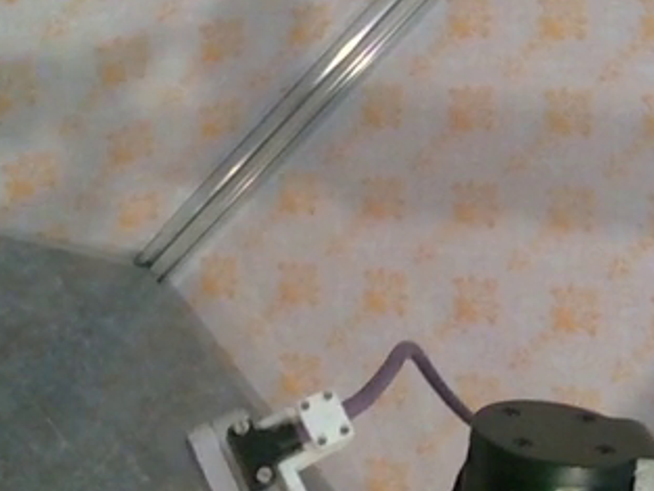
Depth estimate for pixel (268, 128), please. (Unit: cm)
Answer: 87.3
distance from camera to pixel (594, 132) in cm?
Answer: 76.2
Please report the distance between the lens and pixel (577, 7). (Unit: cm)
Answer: 78.7
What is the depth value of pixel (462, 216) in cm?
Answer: 80.3
